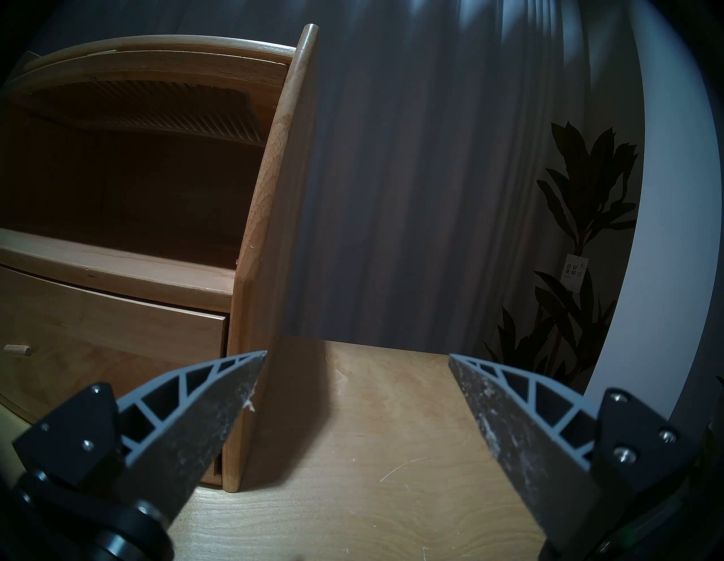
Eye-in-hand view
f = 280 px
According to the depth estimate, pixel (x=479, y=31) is 39.9 in from the camera.
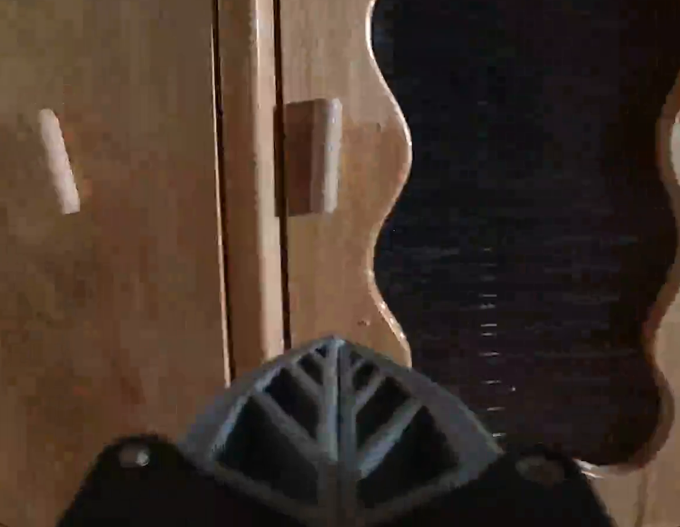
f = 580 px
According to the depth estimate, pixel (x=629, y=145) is 8.7 in from the camera.
